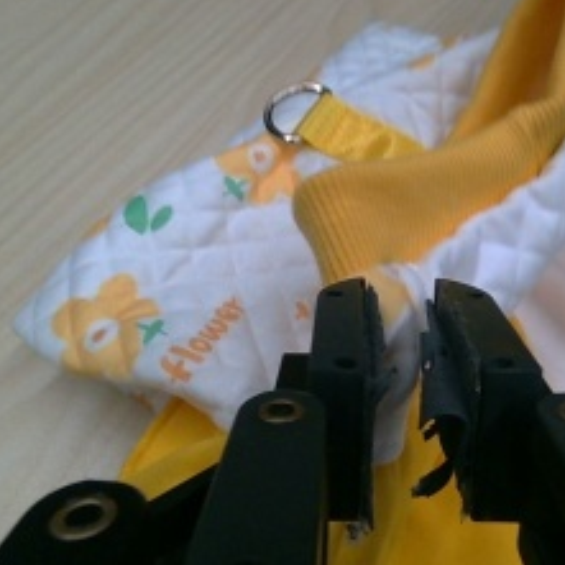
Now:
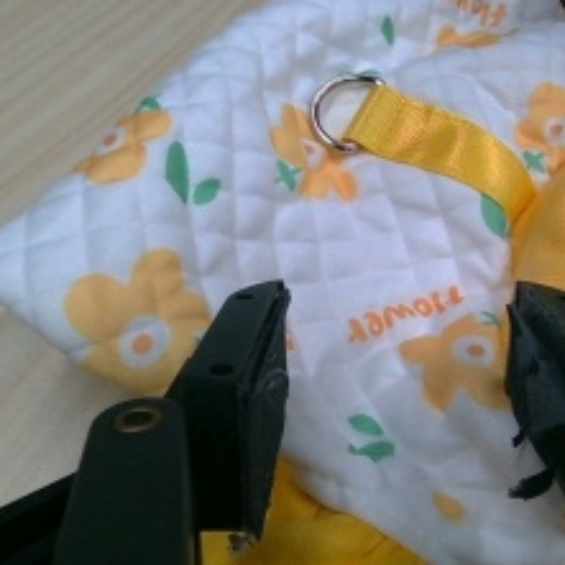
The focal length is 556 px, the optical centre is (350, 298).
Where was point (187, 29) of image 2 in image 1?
[215, 107]
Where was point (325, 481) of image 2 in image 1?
hidden
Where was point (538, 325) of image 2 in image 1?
on the gripper
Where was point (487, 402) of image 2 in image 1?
hidden
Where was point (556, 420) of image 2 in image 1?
on the gripper
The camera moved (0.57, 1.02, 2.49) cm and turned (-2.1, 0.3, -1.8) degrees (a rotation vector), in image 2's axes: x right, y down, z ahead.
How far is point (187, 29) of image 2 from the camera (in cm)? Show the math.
Same point in image 1: (215, 107)
Lens distortion: small
Corrected for the turn = (215, 107) rotated by (2.1, -0.3, 1.8) degrees = (217, 79)
Shift in y = 79 − 29 = 50 px
Pixels from centre = 79 − 298 = -219 px
Depth = (focal length × move down − pixels from centre × move ahead) ÷ shift = (556 × 1.02 − (-219) × 2.49) ÷ 50 = (567.12 − (-545.31)) ÷ 50 = 1112.43 ÷ 50 = 22.2 cm
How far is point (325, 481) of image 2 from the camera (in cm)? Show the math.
Same point in image 1: hidden, so can't triangulate
Depth ≈ 9.5 cm
